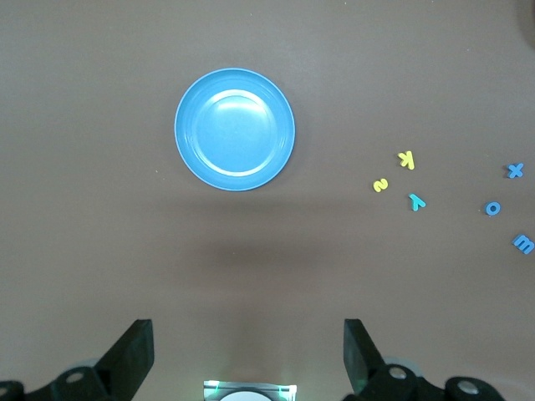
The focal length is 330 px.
<question>With 20 cm more along my pointing direction, would I still be short of the blue plate seen at (235, 130)?
(1) Yes
(2) No</question>
<answer>(1)</answer>
<question>Give the lateral move that would center the gripper on the blue plate seen at (235, 130).
(1) right: 4.9 cm
(2) left: 4.9 cm</question>
<answer>(2)</answer>
